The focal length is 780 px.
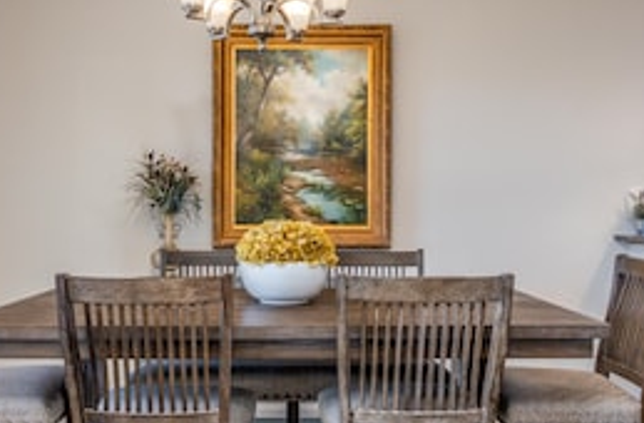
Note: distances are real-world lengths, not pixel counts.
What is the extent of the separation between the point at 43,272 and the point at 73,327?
101 inches

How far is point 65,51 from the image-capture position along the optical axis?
4349 millimetres

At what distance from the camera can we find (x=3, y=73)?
433cm

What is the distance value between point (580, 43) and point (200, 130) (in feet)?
7.15

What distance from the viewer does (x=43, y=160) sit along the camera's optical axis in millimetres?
4335

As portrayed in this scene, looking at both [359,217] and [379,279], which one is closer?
[379,279]

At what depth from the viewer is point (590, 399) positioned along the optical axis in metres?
2.36

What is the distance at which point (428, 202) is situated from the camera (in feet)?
14.5

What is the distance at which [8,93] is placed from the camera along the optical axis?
4.33 metres

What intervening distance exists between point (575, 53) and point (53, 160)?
118 inches

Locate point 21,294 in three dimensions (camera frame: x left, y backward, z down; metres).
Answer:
(1.70, -4.32, 0.47)

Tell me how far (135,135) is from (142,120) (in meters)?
0.09

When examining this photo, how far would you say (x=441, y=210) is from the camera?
4.42 m

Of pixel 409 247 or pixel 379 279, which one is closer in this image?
pixel 379 279

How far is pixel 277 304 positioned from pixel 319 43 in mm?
2106

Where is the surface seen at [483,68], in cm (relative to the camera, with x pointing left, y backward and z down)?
(-90, -445, -80)

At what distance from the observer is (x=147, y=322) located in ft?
6.38

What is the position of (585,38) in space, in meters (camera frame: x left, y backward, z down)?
(-1.46, -4.48, -0.96)

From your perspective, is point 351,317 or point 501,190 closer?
point 351,317

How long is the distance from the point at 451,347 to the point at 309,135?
2451 mm

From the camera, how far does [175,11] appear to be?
435cm
